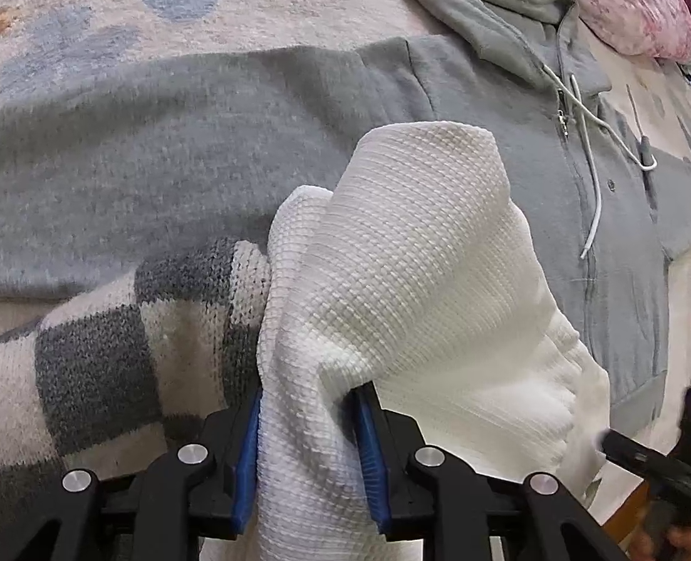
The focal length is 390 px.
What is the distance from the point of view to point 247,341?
0.130 meters

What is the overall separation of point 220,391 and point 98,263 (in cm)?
11.8

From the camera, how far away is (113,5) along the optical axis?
0.195 metres

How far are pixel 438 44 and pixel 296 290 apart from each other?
28.5 centimetres

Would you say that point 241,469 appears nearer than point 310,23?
Yes

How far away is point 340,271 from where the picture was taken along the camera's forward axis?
10.9 cm

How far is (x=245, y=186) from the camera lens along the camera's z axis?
0.212 m

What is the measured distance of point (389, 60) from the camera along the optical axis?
26.1cm

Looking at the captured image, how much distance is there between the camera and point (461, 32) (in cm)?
28.4

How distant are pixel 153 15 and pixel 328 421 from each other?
0.291 meters

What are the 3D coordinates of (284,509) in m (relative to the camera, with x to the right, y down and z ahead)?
(-0.015, 0.060, 0.086)

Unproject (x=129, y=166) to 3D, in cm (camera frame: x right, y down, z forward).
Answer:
(-12.5, -6.8, 19.3)

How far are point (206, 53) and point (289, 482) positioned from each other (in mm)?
252

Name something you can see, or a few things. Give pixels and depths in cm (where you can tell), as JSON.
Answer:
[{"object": "grey zip hoodie", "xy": [122, 146], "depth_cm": 19.1}, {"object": "grey-and-white checked sweater", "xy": [71, 360], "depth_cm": 10.8}, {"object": "white waffle-knit garment", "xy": [422, 272]}]

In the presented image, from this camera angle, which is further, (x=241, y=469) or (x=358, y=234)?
(x=358, y=234)

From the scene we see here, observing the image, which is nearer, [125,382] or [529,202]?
[125,382]

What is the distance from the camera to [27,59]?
0.552 feet

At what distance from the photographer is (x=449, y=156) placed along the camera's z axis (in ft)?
0.395
